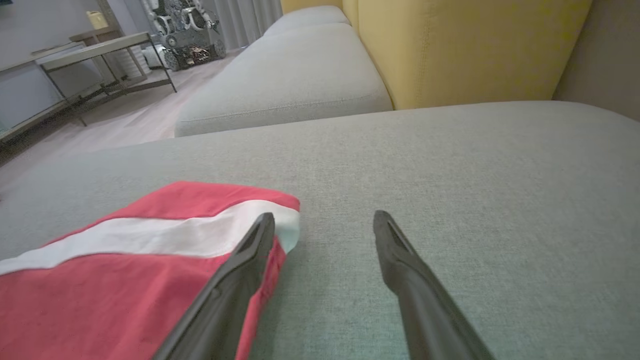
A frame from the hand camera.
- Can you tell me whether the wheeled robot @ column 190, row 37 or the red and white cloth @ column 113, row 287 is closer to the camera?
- Depth-wise, of the wheeled robot @ column 190, row 37 and the red and white cloth @ column 113, row 287, the nearer is the red and white cloth.
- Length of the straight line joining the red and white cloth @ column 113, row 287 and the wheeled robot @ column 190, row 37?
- The wheeled robot @ column 190, row 37 lies at a distance from the red and white cloth @ column 113, row 287 of about 361.3 cm.
